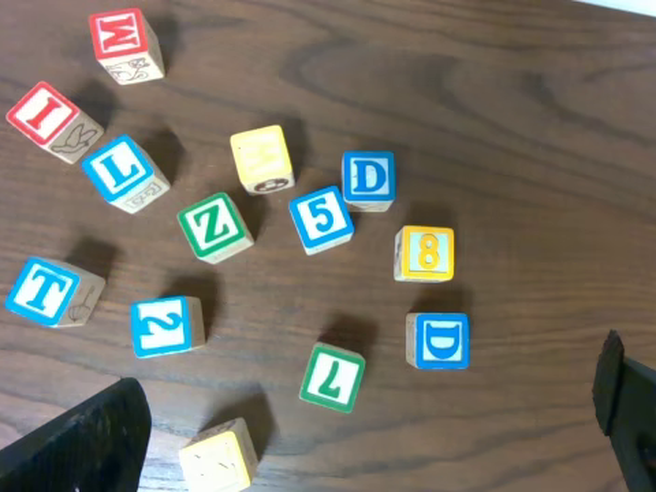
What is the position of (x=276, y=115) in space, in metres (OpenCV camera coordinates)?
(-0.033, -0.087, 0.298)

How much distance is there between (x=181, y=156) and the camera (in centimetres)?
29.3

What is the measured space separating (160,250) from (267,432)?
129 millimetres

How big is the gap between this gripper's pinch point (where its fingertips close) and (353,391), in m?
0.155

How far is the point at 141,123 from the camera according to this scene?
295mm

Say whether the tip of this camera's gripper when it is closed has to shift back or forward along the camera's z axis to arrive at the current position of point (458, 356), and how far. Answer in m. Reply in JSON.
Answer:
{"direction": "forward", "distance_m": 0.153}

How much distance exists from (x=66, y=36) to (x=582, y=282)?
14.98 inches

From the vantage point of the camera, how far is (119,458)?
0.087 meters

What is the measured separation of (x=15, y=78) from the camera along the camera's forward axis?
297mm

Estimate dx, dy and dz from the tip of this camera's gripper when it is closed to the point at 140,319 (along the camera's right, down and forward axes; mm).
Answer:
(-108, 5, 152)

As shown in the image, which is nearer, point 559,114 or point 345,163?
point 345,163

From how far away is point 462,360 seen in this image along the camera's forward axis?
0.810 feet

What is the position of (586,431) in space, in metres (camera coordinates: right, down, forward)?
(0.166, 0.119, 0.271)

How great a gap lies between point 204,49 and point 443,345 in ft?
0.808

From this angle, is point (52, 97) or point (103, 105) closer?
point (52, 97)

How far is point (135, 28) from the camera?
10.67 inches

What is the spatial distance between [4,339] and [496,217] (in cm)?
31.3

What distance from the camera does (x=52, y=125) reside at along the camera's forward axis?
0.262 m

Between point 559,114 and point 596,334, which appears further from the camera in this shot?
point 559,114

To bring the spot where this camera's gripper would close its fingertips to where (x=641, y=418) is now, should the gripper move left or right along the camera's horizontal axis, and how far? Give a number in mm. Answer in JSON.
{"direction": "right", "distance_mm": 50}

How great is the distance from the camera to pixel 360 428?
0.885ft

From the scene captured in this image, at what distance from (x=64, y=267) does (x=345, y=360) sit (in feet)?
0.530

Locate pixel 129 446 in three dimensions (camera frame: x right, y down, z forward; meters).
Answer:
(-0.039, 0.039, 0.090)

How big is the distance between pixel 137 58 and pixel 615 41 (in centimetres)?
33.4

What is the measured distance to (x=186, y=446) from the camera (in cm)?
24.2
